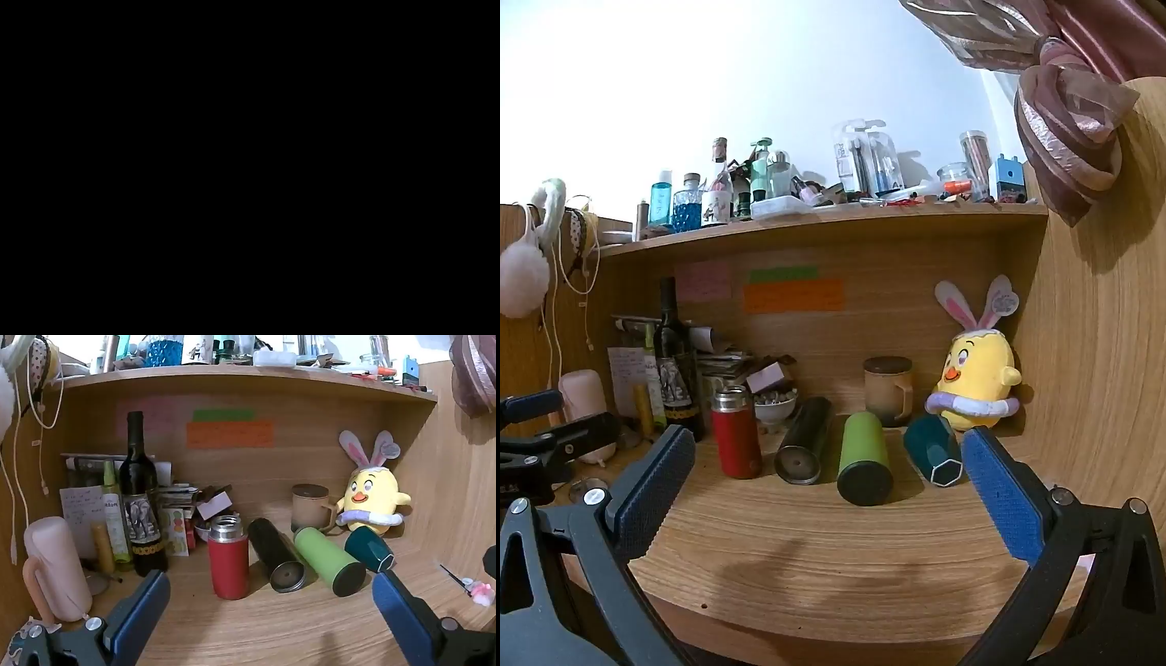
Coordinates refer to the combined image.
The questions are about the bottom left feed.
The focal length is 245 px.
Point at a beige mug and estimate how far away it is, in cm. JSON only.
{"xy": [312, 507], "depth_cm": 56.5}
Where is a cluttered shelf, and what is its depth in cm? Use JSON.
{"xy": [251, 373], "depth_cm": 32.9}
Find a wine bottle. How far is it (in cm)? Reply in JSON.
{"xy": [139, 499], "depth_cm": 35.9}
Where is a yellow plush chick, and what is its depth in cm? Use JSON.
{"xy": [375, 499], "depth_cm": 54.3}
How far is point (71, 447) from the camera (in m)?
0.37
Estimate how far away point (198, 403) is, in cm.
51.7
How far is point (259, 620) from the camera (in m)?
0.33
